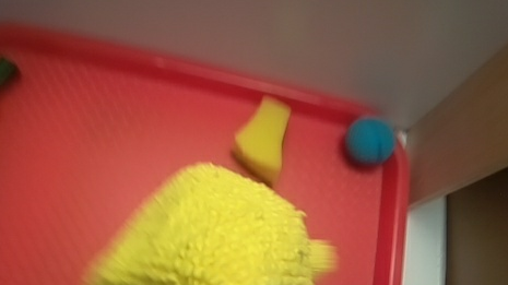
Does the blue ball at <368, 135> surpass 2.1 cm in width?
Yes.
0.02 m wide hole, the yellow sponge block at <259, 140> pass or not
No.
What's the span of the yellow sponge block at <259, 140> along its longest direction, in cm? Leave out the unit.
7
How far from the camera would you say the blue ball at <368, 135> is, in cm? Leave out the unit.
29
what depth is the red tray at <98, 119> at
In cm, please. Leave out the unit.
31
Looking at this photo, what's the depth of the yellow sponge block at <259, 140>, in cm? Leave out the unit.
29
